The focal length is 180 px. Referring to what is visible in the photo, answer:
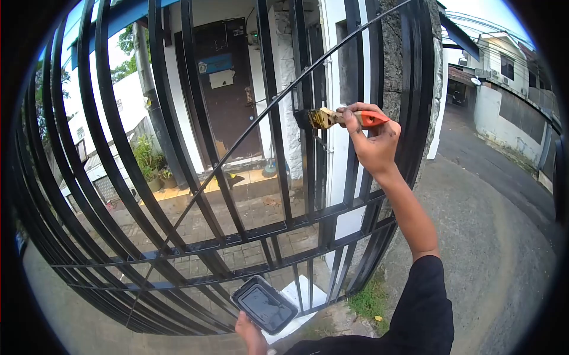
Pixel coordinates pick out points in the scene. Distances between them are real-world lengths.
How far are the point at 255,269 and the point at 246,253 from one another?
1.324 metres

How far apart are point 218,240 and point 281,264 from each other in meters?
0.266

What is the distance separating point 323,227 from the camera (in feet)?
2.014

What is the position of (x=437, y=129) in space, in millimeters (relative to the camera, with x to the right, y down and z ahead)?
(3529, -1245, 3122)

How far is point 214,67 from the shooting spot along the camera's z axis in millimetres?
1986

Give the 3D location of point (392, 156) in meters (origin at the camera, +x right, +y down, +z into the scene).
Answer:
(0.149, -0.037, 0.232)

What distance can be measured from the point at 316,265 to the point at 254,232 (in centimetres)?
139.9

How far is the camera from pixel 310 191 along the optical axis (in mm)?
461

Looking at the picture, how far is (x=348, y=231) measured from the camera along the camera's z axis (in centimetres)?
77.5

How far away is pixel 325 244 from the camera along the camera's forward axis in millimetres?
636

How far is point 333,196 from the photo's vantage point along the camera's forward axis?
123.6cm

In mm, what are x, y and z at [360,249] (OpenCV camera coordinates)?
(456, 436, 1053)

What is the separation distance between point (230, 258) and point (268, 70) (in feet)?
7.363

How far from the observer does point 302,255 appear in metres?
0.648

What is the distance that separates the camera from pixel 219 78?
2.129 meters

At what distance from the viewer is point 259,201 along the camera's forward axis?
2.649 m
